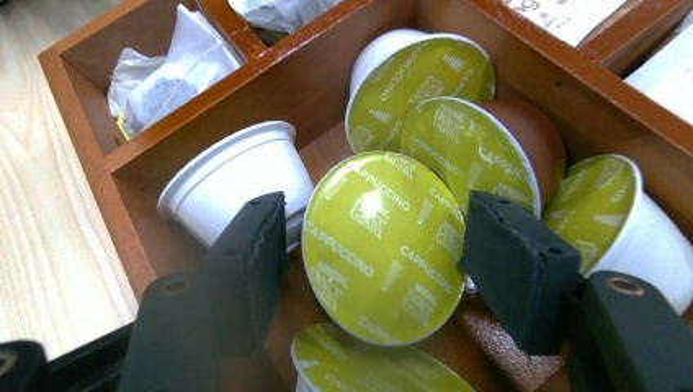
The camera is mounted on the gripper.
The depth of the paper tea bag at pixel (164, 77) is 14.0 cm.
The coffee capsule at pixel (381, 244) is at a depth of 9.2 cm.
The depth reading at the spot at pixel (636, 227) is 7.8 cm.
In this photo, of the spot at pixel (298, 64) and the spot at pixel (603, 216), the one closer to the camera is the spot at pixel (603, 216).
